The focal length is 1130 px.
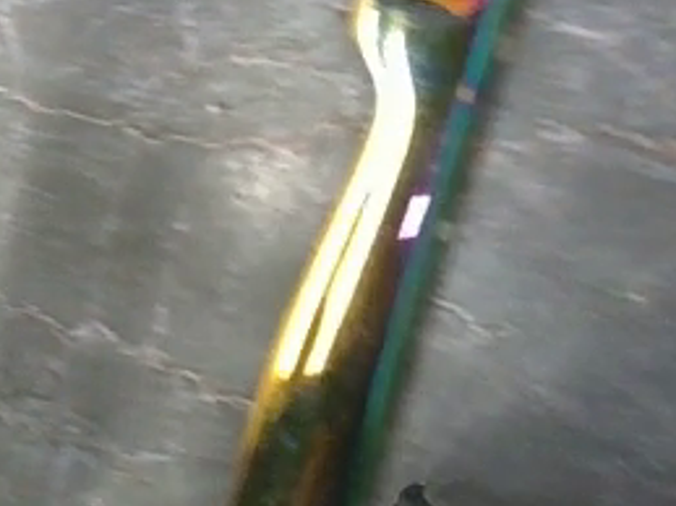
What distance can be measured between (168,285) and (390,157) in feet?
0.123

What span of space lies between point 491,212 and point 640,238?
1.8 cm

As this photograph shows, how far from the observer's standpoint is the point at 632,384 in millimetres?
149

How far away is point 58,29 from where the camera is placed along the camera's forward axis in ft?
0.561

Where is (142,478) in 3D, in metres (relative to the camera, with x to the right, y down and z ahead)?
(-0.030, 0.034, 0.169)

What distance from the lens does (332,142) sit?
0.159 metres

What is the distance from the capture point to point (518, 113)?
15.2cm

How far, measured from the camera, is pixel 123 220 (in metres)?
0.169

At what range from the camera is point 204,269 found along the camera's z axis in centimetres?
16.5

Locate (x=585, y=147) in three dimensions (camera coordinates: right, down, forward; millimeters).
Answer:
(29, -12, 149)

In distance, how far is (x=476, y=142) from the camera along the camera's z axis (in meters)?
0.153

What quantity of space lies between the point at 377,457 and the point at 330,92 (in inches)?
1.97

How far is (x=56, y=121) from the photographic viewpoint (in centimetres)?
17.2

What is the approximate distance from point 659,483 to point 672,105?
1.79 inches

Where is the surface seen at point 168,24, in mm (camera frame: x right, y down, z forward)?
(-25, -33, 166)

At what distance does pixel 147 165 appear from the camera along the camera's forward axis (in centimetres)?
16.8

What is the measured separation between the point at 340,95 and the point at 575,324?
43 mm
